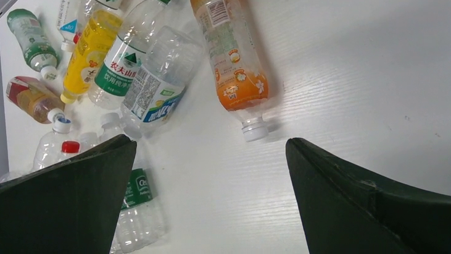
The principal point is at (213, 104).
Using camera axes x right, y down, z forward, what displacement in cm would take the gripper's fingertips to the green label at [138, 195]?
-11.8, 12.8, 27.6
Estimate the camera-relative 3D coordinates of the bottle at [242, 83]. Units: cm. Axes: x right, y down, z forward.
3.3, -2.4, 31.0
